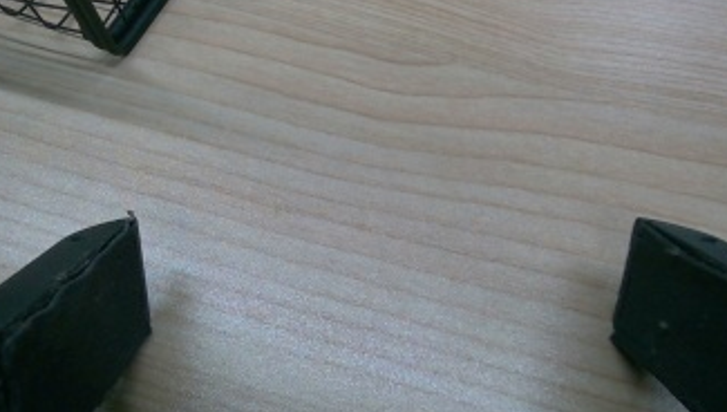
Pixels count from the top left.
Q: Distance from the surface at (x=206, y=72) to the surface at (x=209, y=43)?
A: 0.010 metres
Q: Distance from the surface at (x=153, y=401) to the surface at (x=571, y=254)?
A: 0.089 metres
Q: Distance from the surface at (x=180, y=267) to the surface at (x=291, y=68)?
A: 0.058 metres
Q: distance camera the surface at (x=564, y=57)
A: 0.130 metres
Q: Find the depth of the surface at (x=291, y=68).
A: 0.125 metres
Q: For my depth test, please say which of the surface at (x=209, y=43) and the surface at (x=153, y=401) is the farther object.
A: the surface at (x=209, y=43)
Q: Which is nearest the camera out of the surface at (x=206, y=72) and the surface at (x=180, y=267)?
A: the surface at (x=180, y=267)
Q: what is distance of the surface at (x=571, y=254) to the camera
A: 0.105 metres
